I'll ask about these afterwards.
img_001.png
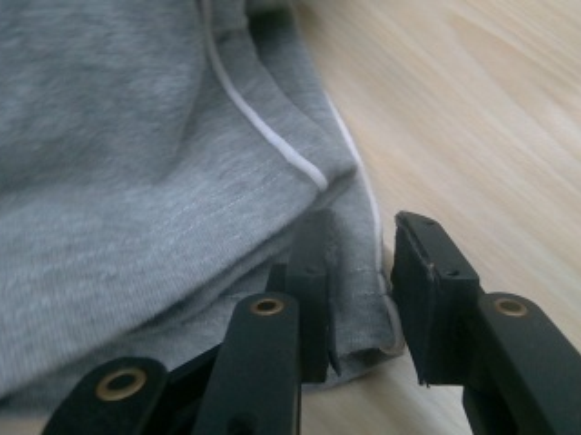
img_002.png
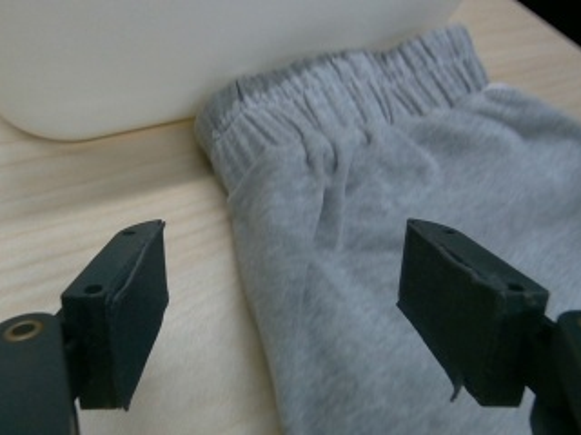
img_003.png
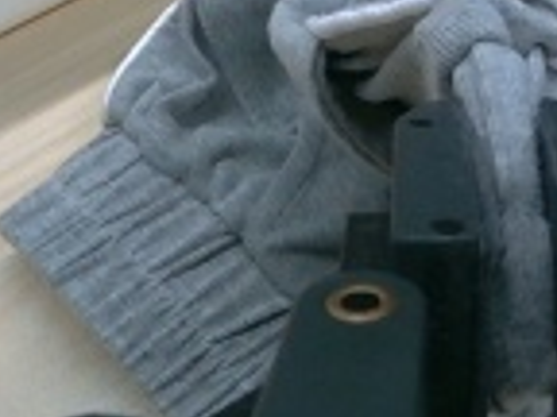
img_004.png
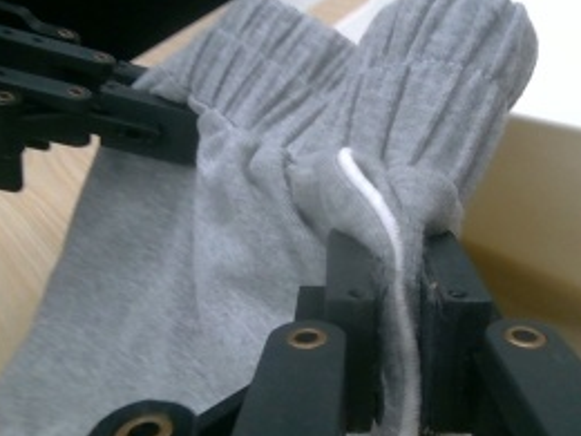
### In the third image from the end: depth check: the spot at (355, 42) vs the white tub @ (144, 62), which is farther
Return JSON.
{"result": "spot at (355, 42)"}

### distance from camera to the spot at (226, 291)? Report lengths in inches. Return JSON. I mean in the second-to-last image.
{"result_in": 9.1}

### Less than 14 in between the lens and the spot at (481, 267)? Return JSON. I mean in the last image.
{"result": true}

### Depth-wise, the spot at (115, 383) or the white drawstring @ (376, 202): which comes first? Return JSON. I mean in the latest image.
{"result": "white drawstring @ (376, 202)"}

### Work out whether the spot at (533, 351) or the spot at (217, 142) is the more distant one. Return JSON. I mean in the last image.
{"result": "spot at (217, 142)"}

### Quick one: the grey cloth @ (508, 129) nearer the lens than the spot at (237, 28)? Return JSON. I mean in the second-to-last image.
{"result": true}

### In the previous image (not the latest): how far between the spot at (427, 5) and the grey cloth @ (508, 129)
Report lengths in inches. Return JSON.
{"result_in": 2.2}

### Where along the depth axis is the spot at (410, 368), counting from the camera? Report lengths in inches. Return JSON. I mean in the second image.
{"result_in": 4.4}

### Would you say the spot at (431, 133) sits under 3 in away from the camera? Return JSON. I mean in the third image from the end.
{"result": false}

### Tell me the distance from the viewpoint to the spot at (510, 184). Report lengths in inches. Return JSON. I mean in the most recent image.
{"result_in": 7.1}

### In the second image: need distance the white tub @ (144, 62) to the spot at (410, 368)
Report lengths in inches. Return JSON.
{"result_in": 5.5}

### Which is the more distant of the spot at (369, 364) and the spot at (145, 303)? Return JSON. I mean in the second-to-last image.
{"result": "spot at (145, 303)"}

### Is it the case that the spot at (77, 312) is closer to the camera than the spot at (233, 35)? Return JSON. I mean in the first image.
{"result": true}

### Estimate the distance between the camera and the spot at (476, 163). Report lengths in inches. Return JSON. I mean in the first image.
{"result_in": 5.0}

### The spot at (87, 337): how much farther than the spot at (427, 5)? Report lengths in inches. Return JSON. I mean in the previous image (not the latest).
{"result_in": 3.0}

